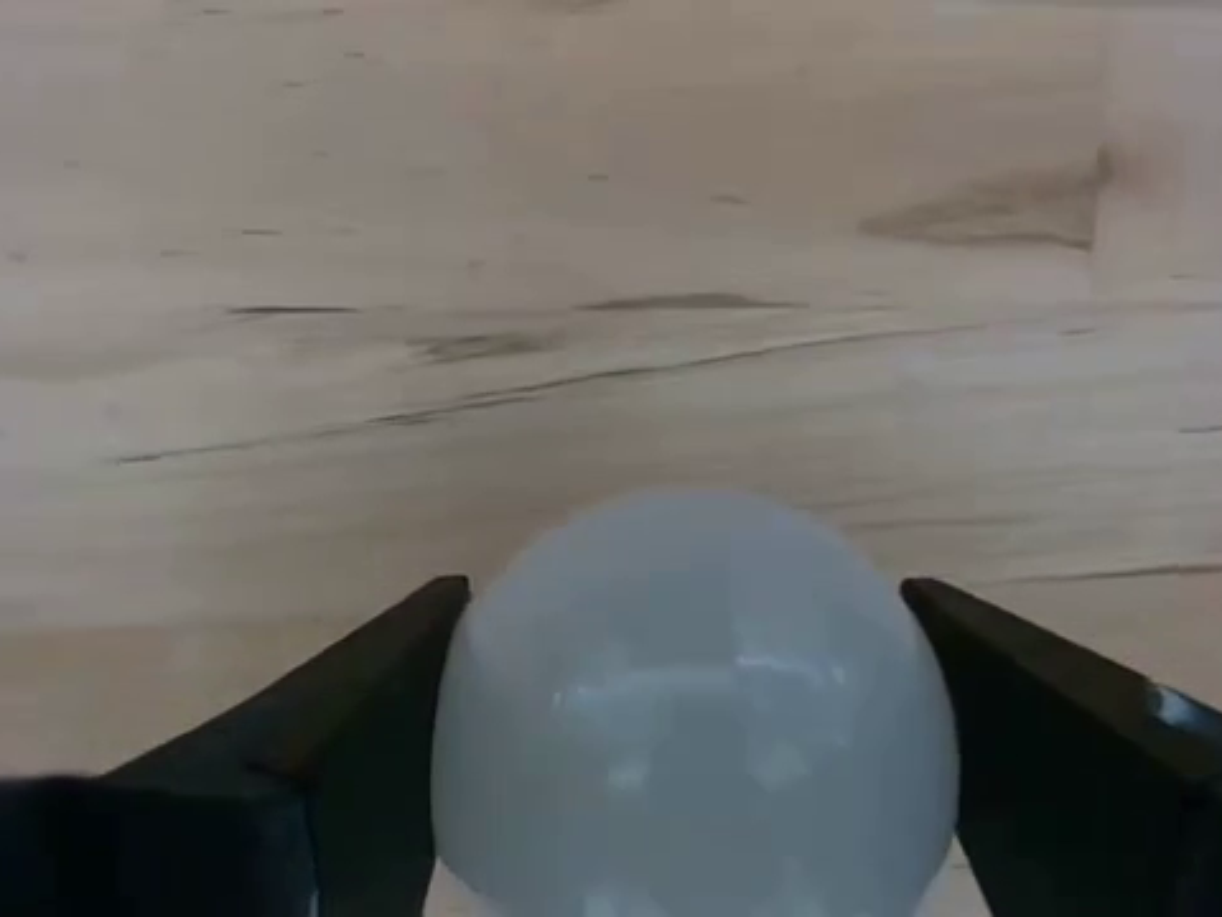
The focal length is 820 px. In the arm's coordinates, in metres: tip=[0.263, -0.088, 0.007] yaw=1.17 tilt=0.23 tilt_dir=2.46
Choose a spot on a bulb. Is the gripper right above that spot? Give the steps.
Bulb: at (691, 689)
Where the gripper would land: (692, 601)
Offset right in the image: about -0.005 m
Offset up in the image: about 0.002 m
Image right, in the arm's axes = (cos(yaw), sin(yaw)) = (cos(1.17), sin(1.17)) = (0.390, 0.921)
Image up, in the arm's axes = (-sin(yaw), cos(yaw)) = (-0.921, 0.390)
Move = offset right * image right + offset up * image up = -0.005 * (0.390, 0.921) + 0.002 * (-0.921, 0.390) = (-0.004, -0.004) m
New position = tip + move = (0.263, -0.088) + (-0.004, -0.004) = (0.259, -0.092) m
Distance to move = sqrt((-0.004)^2 + (-0.004)^2) = 0.006 m
Lined up (within 0.02 m)? 0.006 < 0.02, so yes
